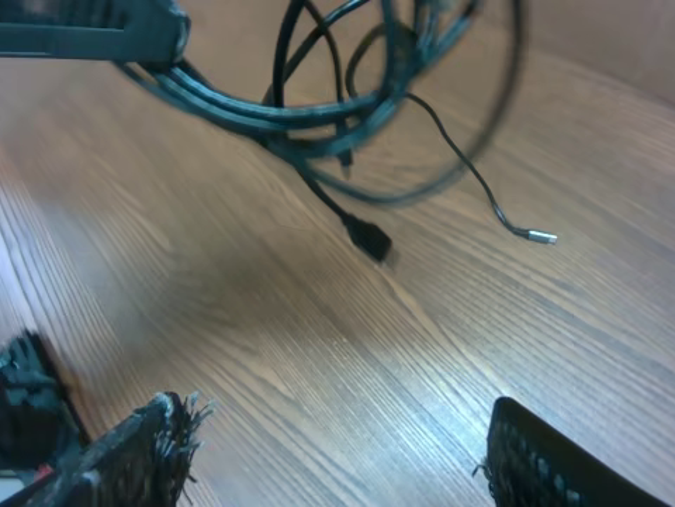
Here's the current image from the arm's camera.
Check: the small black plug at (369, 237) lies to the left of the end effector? no
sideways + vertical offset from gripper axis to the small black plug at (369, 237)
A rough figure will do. 3 cm to the right and 14 cm down
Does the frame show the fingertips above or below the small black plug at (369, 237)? below
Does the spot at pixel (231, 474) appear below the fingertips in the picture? yes
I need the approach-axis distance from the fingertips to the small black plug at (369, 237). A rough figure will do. 43 cm
